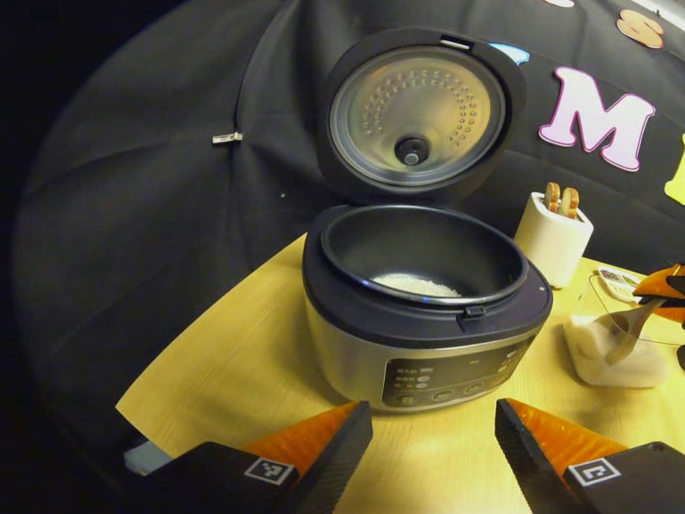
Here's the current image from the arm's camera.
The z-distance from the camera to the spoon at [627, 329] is 8 inches.
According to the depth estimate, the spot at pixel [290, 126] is 31 inches from the camera.
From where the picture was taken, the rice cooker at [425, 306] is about 8 inches away.
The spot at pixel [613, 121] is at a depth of 17 inches.
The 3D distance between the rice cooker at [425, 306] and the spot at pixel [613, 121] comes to 33 inches.
